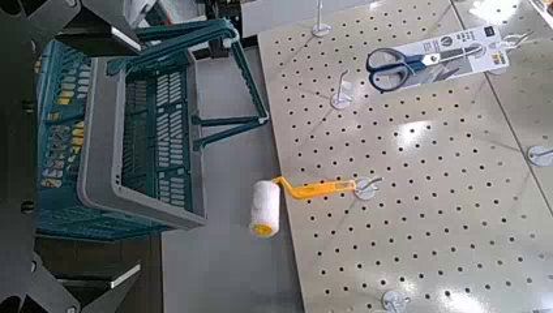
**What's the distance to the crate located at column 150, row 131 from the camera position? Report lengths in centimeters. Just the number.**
46.4

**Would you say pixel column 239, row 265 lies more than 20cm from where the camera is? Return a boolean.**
true

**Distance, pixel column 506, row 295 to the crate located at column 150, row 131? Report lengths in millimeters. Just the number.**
594

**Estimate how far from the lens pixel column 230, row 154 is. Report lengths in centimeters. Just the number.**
57.6

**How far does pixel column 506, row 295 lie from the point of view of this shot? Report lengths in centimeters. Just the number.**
40.3

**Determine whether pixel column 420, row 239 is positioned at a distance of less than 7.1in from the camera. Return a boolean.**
false

